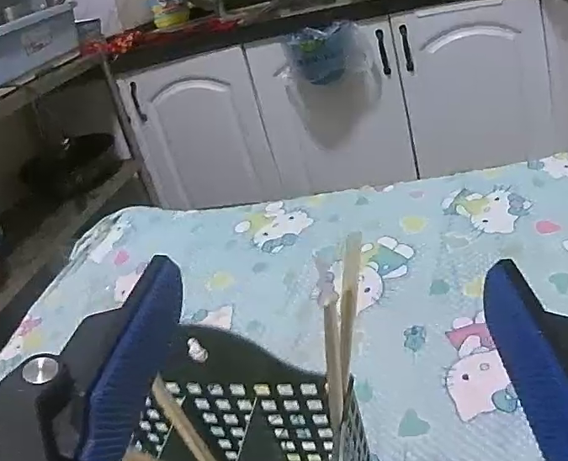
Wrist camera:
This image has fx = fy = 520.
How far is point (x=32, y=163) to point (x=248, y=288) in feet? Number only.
3.9
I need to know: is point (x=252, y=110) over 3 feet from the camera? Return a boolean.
true
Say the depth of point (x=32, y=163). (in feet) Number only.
4.9
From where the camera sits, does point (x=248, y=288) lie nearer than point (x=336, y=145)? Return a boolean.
true
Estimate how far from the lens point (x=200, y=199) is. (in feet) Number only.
5.4
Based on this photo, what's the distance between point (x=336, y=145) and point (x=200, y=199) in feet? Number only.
1.6
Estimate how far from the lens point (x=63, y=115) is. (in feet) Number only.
5.1
